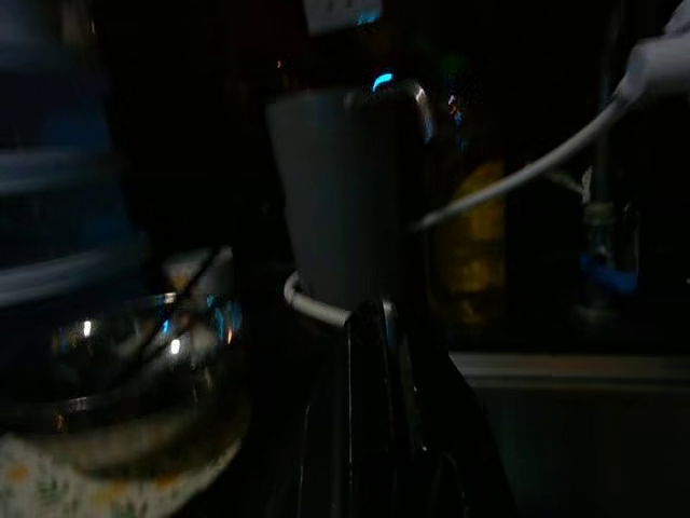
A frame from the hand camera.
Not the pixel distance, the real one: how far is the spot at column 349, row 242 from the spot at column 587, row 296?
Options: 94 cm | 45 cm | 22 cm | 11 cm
22 cm
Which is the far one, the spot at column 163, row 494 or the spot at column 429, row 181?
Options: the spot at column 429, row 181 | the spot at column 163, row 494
the spot at column 429, row 181
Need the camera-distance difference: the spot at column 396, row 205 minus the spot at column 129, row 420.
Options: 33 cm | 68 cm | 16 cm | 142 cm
16 cm
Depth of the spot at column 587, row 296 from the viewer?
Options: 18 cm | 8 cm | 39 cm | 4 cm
39 cm
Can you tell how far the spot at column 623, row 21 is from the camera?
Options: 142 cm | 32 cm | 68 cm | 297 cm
32 cm
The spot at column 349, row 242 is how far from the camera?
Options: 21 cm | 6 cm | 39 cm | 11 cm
39 cm
